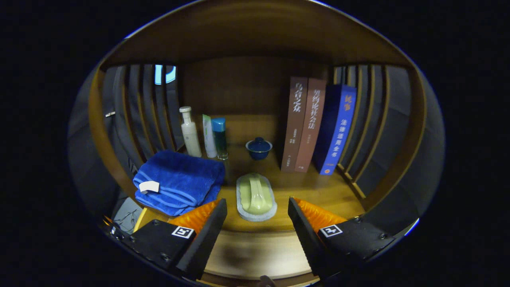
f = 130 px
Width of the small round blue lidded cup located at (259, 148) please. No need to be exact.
It measures about 7cm.
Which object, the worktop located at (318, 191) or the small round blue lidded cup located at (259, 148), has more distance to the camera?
The small round blue lidded cup, by depth.
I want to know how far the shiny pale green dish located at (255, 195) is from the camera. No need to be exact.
I'd estimate 21cm.
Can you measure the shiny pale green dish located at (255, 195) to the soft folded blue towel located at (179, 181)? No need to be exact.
roughly 15cm
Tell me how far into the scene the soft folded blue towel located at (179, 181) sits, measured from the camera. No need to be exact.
21cm or so.
